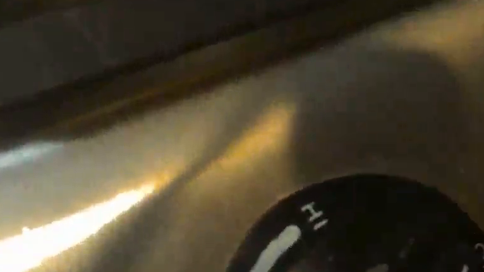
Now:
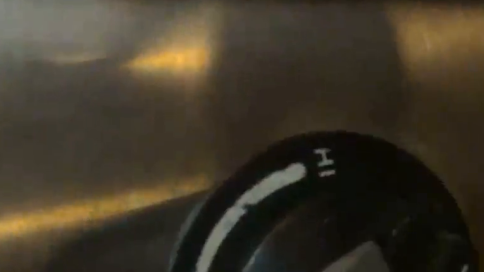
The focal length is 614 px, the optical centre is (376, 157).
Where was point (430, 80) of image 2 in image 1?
[390, 102]
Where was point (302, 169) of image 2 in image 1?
[296, 229]
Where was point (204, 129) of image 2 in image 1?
[198, 227]
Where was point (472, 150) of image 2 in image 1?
[456, 149]
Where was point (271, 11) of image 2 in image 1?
[218, 100]
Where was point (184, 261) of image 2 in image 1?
out of view
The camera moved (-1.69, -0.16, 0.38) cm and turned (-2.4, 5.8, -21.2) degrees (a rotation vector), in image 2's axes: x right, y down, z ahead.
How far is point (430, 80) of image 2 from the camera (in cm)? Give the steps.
In image 1: (390, 102)
Lens distortion: small
Without the rotation = (390, 102) rotated by (2.4, -5.8, 21.2) degrees = (353, 74)
Disparity in x = 353 - 430 = -77 px
Pixels from centre = 353 - 376 = -23 px
Depth = (focal length × move right - pixels from centre × move ahead) / disparity = (614 × (-1.69) - (-23) × 0.38) / (-77) = (-1037.66 - (-8.74)) / (-77) = -1028.92 / (-77) = 13.4 cm
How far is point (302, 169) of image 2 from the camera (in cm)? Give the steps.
In image 1: (296, 229)
Lens distortion: small
Without the rotation = (296, 229) rotated by (2.4, -5.8, 21.2) degrees = (217, 159)
Disparity in x = 217 - 302 = -85 px
Pixels from centre = 217 - 376 = -159 px
Depth = (focal length × move right - pixels from centre × move ahead) / disparity = (614 × (-1.69) - (-159) × 0.38) / (-85) = (-1037.66 - (-60.42)) / (-85) = -977.24 / (-85) = 11.5 cm
